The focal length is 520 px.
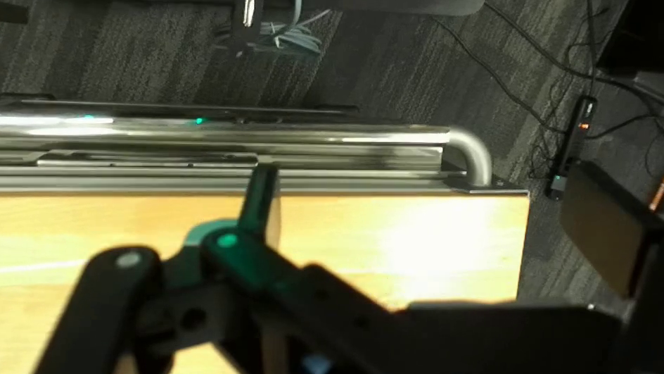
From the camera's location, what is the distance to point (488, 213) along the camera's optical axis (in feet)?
1.55

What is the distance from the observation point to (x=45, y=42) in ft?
3.64

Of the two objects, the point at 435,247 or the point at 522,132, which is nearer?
the point at 435,247

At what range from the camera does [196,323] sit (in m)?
0.11

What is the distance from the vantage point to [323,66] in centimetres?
123.7

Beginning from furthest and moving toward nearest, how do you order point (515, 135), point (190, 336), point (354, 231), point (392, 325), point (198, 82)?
point (515, 135) → point (198, 82) → point (354, 231) → point (190, 336) → point (392, 325)

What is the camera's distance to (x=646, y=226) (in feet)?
0.39

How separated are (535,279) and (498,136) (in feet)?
1.44

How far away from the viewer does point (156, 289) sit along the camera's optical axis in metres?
0.10

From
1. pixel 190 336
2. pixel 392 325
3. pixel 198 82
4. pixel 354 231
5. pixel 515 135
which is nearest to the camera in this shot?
pixel 392 325

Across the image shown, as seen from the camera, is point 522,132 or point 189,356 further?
point 522,132

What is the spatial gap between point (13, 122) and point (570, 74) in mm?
1340

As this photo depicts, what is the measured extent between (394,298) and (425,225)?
7.1 cm

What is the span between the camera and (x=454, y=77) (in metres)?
1.31

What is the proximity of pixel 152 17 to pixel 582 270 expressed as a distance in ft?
4.39

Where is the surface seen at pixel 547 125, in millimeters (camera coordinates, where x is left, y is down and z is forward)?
(-590, -170, 1399)

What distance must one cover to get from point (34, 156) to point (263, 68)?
0.80 metres

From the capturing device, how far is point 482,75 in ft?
4.36

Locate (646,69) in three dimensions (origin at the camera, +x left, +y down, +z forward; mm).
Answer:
(-762, -285, 1232)

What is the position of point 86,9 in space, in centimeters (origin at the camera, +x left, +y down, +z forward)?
(52.9, -38.2, 110.4)

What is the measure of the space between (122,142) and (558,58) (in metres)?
1.24

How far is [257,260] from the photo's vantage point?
0.335ft

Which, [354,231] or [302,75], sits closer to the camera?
[354,231]
